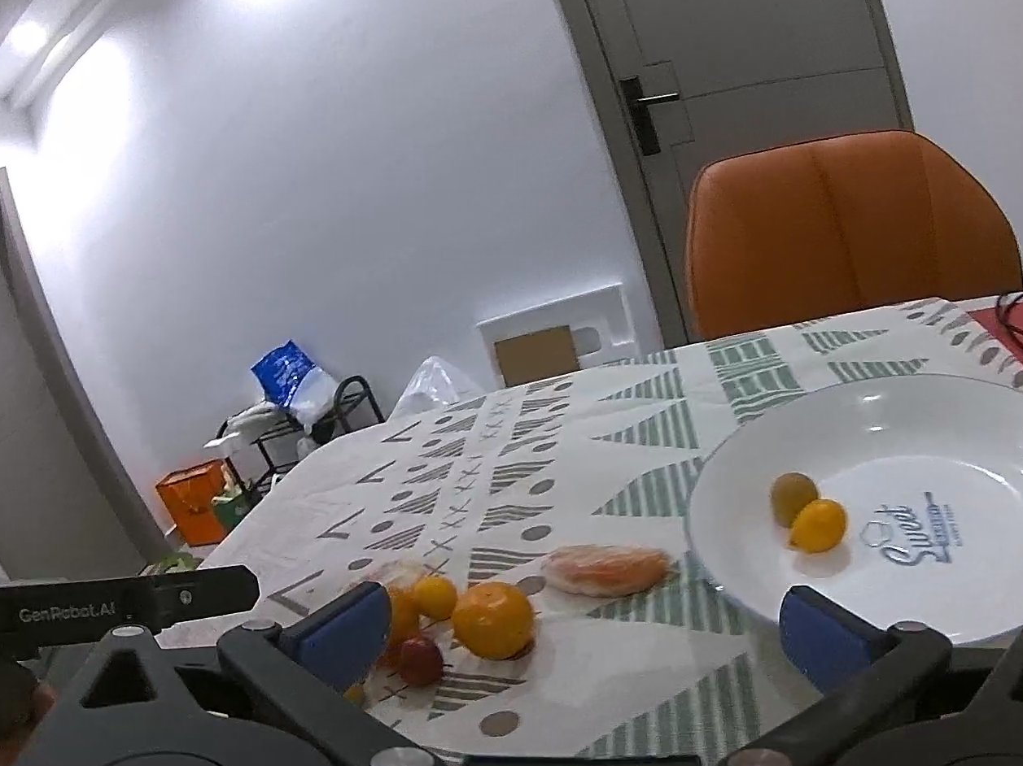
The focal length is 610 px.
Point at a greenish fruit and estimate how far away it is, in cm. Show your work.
Location: (793, 497)
Edge pixels: (772, 513), (808, 477)
Span in the image = sqrt((808 - 772)**2 + (513 - 477)**2) = 51 px
True span ~ 2.5 cm
Distance = focal length * true span / span in the image = 610 * 2.5 / 51 = 29.9 cm
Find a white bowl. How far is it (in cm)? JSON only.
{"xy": [972, 428], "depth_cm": 28.0}
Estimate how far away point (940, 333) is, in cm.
41.5
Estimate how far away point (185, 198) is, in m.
1.744
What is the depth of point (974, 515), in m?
0.249
